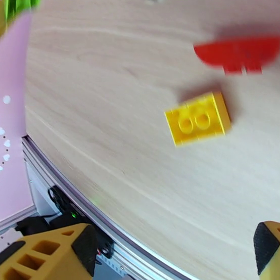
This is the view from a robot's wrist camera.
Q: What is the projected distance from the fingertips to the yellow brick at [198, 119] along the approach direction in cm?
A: 9.6
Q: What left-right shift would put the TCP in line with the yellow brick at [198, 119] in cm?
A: 1.8 to the right
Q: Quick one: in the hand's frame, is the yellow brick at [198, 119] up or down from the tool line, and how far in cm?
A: 1.6 up
